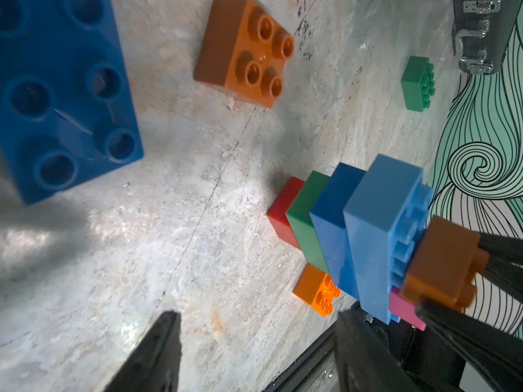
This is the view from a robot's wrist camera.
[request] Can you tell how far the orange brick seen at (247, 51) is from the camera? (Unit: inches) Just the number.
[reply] 4.5
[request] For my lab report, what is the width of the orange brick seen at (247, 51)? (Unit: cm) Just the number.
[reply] 3.6
